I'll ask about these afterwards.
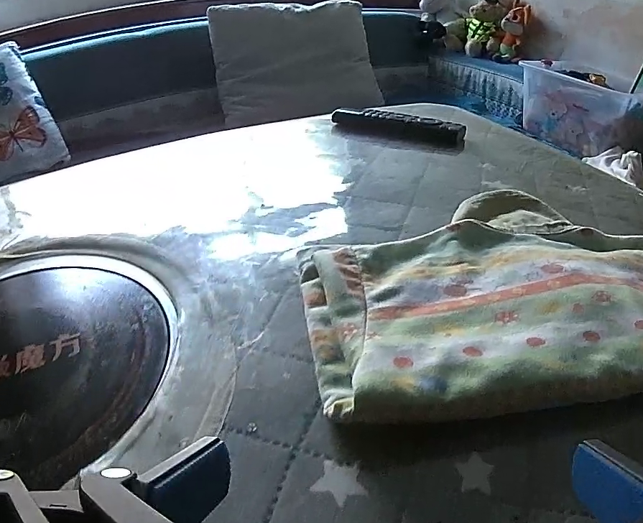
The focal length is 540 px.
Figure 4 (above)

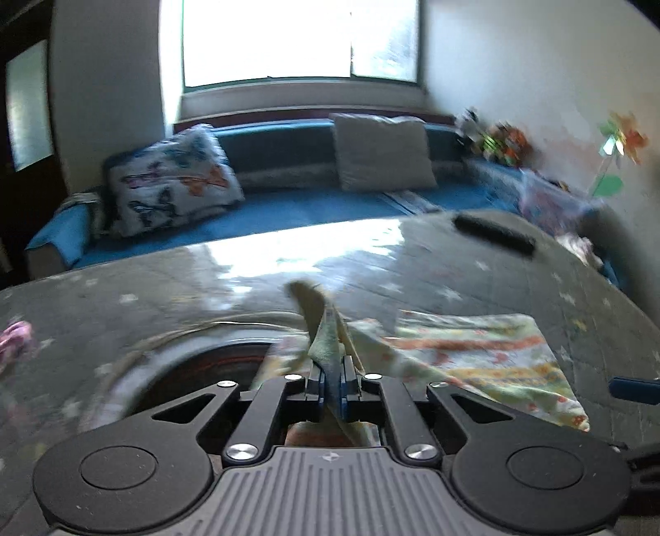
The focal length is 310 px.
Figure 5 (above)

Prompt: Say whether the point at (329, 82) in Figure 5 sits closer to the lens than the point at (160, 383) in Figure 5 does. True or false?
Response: False

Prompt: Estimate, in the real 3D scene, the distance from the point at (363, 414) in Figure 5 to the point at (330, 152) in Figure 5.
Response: Roughly 178.3cm

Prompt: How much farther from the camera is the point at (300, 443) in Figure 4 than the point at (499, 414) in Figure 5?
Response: 16.1cm

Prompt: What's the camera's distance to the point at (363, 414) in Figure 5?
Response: Roughly 9.9cm

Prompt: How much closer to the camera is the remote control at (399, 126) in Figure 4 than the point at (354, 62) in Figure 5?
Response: 147.5cm

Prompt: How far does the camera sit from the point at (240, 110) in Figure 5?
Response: Roughly 196.6cm

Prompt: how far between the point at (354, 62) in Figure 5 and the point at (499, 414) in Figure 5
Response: Roughly 284.8cm

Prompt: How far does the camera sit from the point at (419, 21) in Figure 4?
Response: Roughly 208.5cm

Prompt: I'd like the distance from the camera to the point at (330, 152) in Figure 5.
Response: Roughly 166.8cm

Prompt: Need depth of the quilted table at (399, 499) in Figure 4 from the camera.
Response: Roughly 20.5cm

